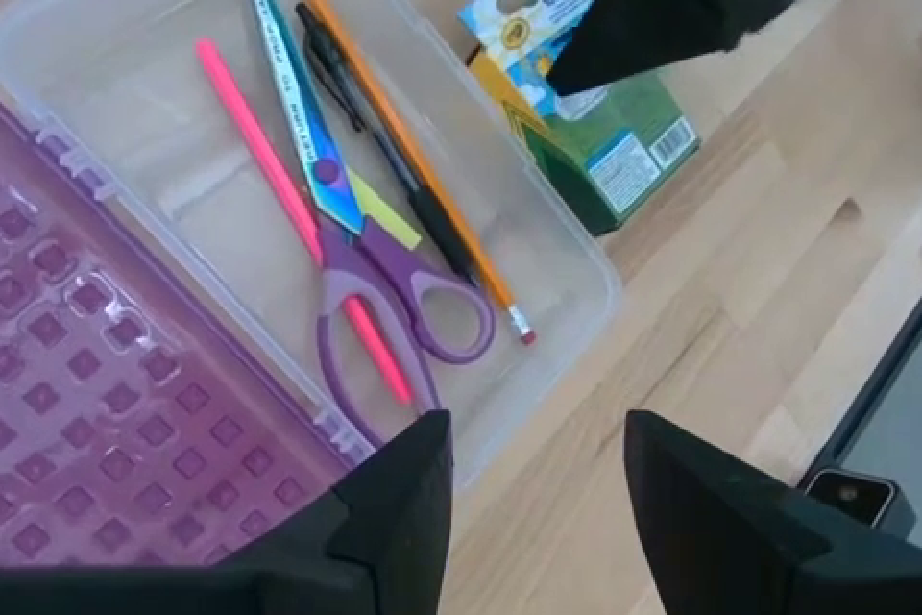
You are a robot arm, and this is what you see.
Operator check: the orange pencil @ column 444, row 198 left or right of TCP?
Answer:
Left.
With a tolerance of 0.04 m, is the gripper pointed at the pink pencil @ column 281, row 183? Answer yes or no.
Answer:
No.
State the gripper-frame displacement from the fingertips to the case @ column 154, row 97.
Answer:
Left: 0.136 m, up: 0.059 m, forward: 0.154 m.
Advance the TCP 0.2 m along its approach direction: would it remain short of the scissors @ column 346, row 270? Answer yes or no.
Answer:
No.
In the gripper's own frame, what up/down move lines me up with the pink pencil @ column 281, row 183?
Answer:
Up: 0.027 m.
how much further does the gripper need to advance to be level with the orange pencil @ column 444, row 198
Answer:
0.178 m.
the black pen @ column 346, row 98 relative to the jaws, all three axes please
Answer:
Left: 0.068 m, up: 0.059 m, forward: 0.179 m.
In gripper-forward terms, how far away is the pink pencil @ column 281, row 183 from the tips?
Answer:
0.150 m.
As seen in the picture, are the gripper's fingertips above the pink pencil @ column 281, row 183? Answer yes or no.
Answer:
No.
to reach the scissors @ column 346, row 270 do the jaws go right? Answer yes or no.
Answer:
No.
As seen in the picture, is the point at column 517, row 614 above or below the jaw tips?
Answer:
Below.
